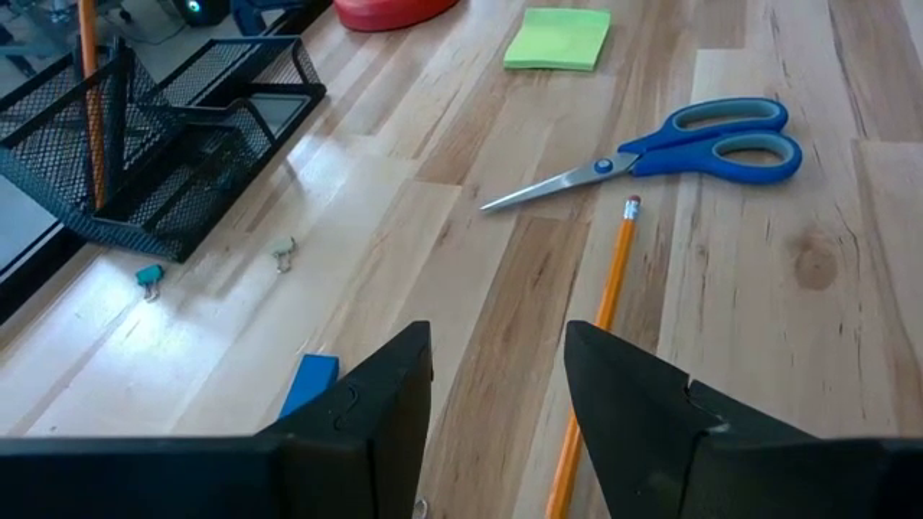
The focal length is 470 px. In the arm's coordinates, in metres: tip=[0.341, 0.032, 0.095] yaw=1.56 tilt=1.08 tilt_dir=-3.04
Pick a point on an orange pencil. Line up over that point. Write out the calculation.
Orange pencil: at (563, 489)
Where the gripper would land: (542, 482)
Gap right in the image ~ 0.008 m
Gap up in the image ~ -0.004 m
Image right, in the arm's axes = (cos(yaw), sin(yaw)) = (cos(1.56), sin(1.56)) = (0.011, 1.000)
Image up, in the arm's axes = (-sin(yaw), cos(yaw)) = (-1.000, 0.011)
Move = gap right * image right + gap up * image up = 0.008 * (0.011, 1.000) + (-0.004) * (-1.000, 0.011) = (0.004, 0.008) m
New position = tip + move = (0.341, 0.032) + (0.004, 0.008) = (0.345, 0.040) m
Distance to move = sqrt(0.004**2 + 0.008**2) = 0.009 m
Lined up before moving (within 0.02 m)? 0.009 < 0.02, so yes
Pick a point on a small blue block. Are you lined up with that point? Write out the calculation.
Small blue block: at (319, 368)
Where the gripper would land: (542, 482)
Gap right in the image ~ -0.108 m
Gap up in the image ~ 0.060 m
Image right, in the arm's axes = (cos(yaw), sin(yaw)) = (cos(1.56), sin(1.56)) = (0.011, 1.000)
Image up, in the arm's axes = (-sin(yaw), cos(yaw)) = (-1.000, 0.011)
Move = gap right * image right + gap up * image up = -0.108 * (0.011, 1.000) + 0.060 * (-1.000, 0.011) = (-0.061, -0.107) m
New position = tip + move = (0.341, 0.032) + (-0.061, -0.107) = (0.280, -0.075) m
Distance to move = sqrt((-0.061)**2 + (-0.107)**2) = 0.123 m
Lined up (within 0.02 m)? 0.123 >= 0.02, so no
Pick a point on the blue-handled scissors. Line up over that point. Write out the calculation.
Blue-handled scissors: at (681, 149)
Where the gripper would land: (542, 482)
Gap right in the image ~ 0.103 m
Gap up in the image ~ 0.177 m
Image right, in the arm's axes = (cos(yaw), sin(yaw)) = (cos(1.56), sin(1.56)) = (0.011, 1.000)
Image up, in the arm's axes = (-sin(yaw), cos(yaw)) = (-1.000, 0.011)
Move = gap right * image right + gap up * image up = 0.103 * (0.011, 1.000) + 0.177 * (-1.000, 0.011) = (-0.176, 0.105) m
New position = tip + move = (0.341, 0.032) + (-0.176, 0.105) = (0.165, 0.137) m
Distance to move = sqrt((-0.176)**2 + 0.105**2) = 0.205 m
Lined up before moving (within 0.02 m)? 0.205 >= 0.02, so no
